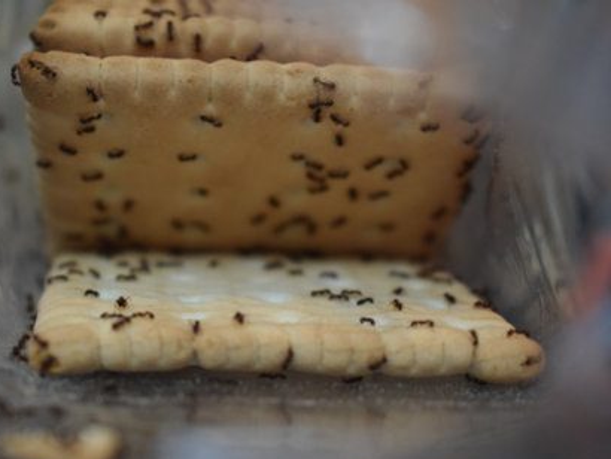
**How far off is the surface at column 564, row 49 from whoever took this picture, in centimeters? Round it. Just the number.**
18

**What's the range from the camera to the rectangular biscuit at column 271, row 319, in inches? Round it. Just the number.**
7

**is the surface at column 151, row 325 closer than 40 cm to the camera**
yes

